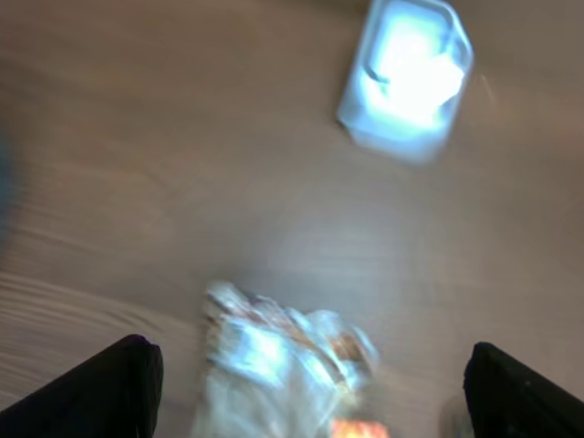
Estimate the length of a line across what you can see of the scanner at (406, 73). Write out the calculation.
Physical size ≈ 11.2 cm
Edges: (354, 57), (463, 92)
Apparent size = √((463 - 354)² + (92 - 57)²) = 114 px
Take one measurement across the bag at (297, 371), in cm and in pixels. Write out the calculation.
Physical size ≈ 15.7 cm
Edges: (205, 362), (369, 378)
Apparent size = √((369 - 205)² + (378 - 362)²) = 165 px
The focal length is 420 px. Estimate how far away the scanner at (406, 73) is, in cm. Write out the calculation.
Depth = focal length · physical size / apparent size = 420 · 11.2 / 114 = 41.3 cm
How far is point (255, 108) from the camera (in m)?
0.45
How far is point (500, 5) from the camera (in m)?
0.53
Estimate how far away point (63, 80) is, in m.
0.42
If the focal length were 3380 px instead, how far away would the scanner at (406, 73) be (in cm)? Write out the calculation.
Depth = focal length · physical size / apparent size = 3380 · 11.2 / 114 = 332.1 cm
